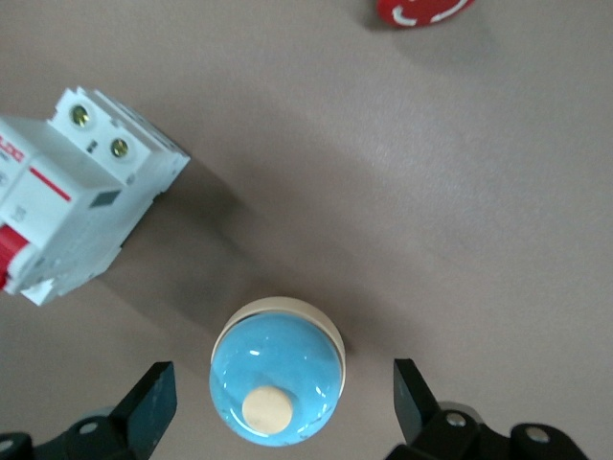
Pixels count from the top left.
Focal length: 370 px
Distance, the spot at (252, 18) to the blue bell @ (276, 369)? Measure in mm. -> 145 mm.
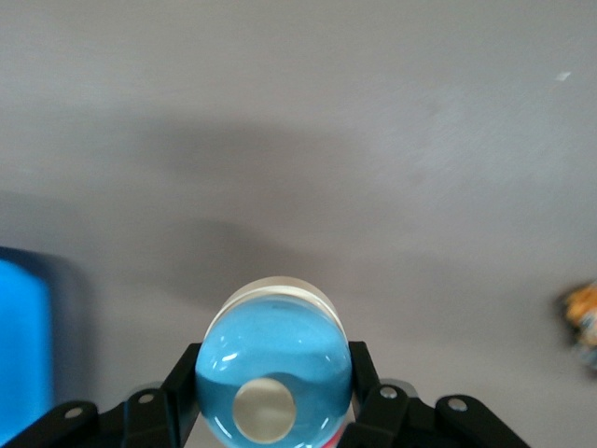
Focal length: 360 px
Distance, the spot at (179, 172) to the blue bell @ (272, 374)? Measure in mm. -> 181 mm.
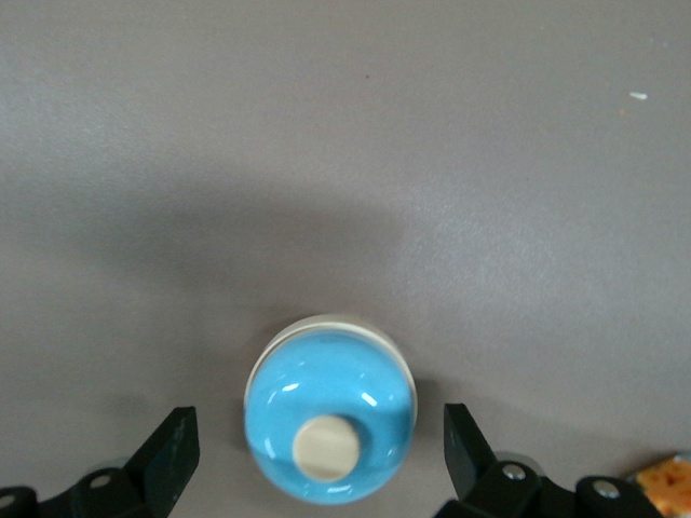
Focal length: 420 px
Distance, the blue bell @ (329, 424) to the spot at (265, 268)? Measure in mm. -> 64 mm.
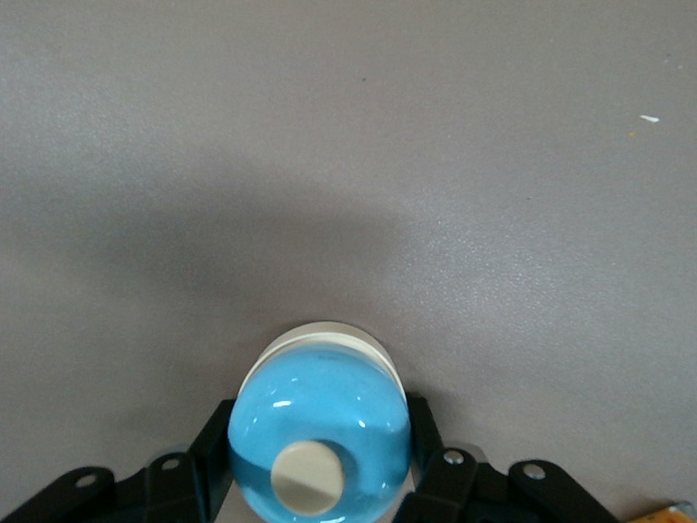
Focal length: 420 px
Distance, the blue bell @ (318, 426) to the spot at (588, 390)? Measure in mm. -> 103 mm.
